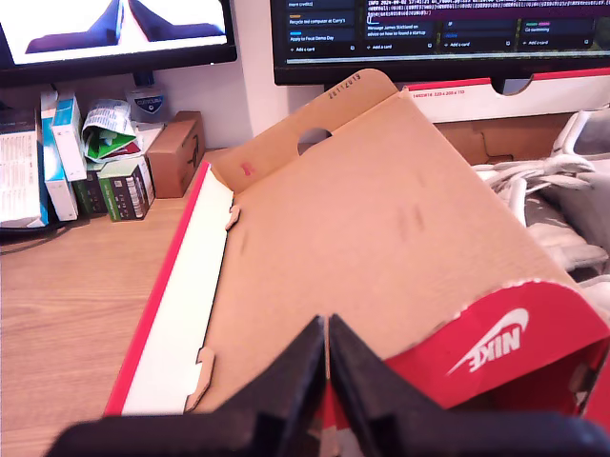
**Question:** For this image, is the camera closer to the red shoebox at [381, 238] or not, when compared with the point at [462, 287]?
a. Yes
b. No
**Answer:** b

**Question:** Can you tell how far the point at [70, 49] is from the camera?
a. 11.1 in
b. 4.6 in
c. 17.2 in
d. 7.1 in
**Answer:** c

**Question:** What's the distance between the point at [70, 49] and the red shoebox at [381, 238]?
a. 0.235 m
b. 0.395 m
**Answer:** b

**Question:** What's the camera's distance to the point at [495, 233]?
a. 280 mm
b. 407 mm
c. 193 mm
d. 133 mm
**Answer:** c

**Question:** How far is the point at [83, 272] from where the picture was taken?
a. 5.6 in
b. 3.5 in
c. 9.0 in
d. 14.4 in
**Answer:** d

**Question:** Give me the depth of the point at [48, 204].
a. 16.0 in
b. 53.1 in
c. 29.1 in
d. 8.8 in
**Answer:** a

